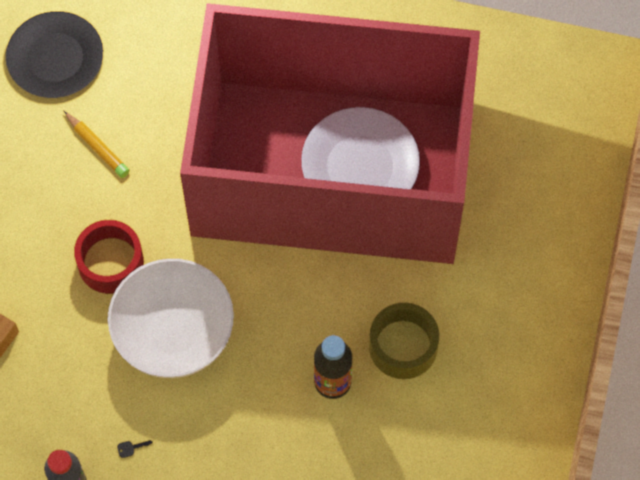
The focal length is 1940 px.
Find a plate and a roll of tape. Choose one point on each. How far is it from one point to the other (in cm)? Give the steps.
Plate: pixel (54, 54), depth ≈ 289.4 cm
Roll of tape: pixel (411, 316), depth ≈ 271.4 cm
Gap across the image ≈ 64.9 cm
Depth gap = 289.4 - 271.4 = 18.0 cm
Straight-line distance = sqrt(gap across the image^2 + depth gap^2) = sqrt(64.9^2 + 18.0^2) = 67.3 cm
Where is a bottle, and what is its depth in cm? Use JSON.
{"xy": [63, 466], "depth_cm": 253.7}
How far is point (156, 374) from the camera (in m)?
2.645
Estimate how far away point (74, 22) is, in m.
2.906
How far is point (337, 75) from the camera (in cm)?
281.1
